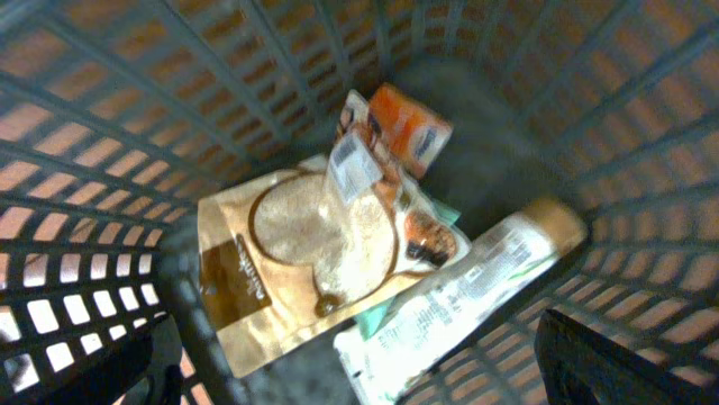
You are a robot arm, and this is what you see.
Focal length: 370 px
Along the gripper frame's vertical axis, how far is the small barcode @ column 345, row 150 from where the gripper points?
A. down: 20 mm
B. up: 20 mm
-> A
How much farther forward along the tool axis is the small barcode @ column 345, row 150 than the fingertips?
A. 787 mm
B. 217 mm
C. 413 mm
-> B
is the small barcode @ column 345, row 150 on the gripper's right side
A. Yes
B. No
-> B
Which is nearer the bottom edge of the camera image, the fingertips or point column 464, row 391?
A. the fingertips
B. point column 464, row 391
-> B
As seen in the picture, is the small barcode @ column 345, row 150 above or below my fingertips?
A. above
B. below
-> A
